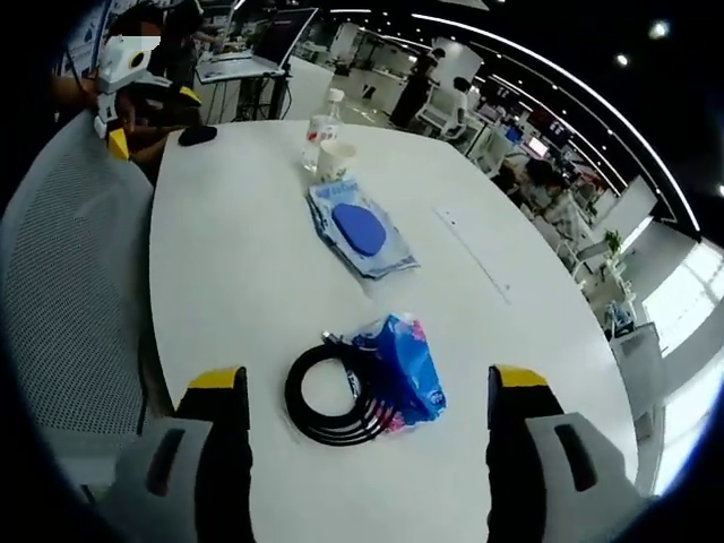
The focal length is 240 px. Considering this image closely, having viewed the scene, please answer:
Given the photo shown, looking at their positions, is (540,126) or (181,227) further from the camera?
(540,126)

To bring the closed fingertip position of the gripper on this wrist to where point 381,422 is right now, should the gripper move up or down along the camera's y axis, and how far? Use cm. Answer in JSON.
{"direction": "down", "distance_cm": 11.4}

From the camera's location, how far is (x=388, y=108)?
12.333ft

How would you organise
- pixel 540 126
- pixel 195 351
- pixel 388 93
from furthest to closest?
pixel 388 93
pixel 540 126
pixel 195 351

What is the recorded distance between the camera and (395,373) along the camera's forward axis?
0.240 m

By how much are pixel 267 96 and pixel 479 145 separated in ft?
9.802

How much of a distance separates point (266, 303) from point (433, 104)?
3054 mm

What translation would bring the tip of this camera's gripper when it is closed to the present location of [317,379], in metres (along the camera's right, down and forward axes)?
(-0.065, 0.067, 0.107)

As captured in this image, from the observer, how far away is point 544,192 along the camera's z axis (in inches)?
69.66

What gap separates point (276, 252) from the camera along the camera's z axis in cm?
31.6

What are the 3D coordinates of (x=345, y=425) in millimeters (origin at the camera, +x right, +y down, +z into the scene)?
(-22, 164, 207)

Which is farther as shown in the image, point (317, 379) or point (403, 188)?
point (403, 188)

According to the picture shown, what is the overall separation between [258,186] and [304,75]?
1859 mm

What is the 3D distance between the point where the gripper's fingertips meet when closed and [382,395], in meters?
0.138

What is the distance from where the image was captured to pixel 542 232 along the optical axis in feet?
6.008

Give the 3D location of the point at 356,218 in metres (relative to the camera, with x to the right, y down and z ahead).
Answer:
(-0.016, -0.080, 0.396)

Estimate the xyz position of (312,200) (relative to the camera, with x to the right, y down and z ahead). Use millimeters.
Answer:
(-92, -113, 392)

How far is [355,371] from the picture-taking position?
9.99 inches

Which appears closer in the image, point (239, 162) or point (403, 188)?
point (239, 162)

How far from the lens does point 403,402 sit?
22.6cm

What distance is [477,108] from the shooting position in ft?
9.243

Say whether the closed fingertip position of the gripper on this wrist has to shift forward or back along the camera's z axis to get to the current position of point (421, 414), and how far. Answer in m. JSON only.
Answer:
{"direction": "forward", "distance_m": 0.085}

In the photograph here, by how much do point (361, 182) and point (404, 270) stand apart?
237 mm

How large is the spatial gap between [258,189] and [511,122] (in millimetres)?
3931

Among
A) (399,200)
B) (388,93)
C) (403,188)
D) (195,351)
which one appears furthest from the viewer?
(388,93)

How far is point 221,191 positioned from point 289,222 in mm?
143

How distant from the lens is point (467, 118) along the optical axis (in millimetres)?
2774
